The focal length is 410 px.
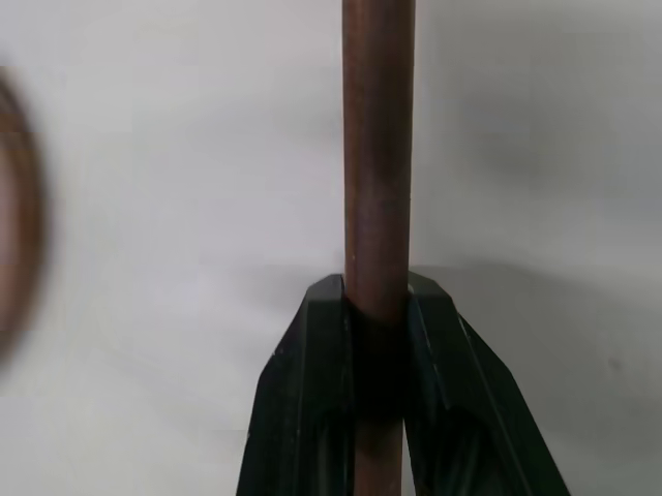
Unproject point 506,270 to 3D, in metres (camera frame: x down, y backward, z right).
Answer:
(0.005, -0.101, 0.044)

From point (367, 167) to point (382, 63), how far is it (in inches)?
0.68

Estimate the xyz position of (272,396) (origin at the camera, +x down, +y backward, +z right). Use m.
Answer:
(0.022, -0.062, -0.009)

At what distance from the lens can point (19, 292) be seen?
13.2 cm

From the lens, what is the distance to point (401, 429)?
0.08 meters

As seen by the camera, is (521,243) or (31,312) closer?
(521,243)

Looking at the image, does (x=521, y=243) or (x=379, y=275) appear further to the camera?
(x=521, y=243)

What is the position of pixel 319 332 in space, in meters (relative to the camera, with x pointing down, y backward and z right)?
(0.014, -0.068, -0.002)

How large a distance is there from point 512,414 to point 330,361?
0.092 ft

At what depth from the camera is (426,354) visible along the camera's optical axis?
0.06 meters

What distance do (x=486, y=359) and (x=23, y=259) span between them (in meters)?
0.14

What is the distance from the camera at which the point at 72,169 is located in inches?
5.39

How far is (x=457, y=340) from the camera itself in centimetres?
6.6

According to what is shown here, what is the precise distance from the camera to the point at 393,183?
7.0 centimetres

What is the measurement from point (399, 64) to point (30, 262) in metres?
0.13

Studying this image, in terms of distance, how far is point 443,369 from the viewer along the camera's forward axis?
0.201ft

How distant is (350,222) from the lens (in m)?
0.07

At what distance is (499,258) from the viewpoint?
0.10 meters

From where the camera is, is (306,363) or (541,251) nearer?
(306,363)

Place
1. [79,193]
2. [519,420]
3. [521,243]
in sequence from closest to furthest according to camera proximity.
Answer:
[519,420], [521,243], [79,193]

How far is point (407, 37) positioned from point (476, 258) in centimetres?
5.5

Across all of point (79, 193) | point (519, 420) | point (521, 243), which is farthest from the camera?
point (79, 193)
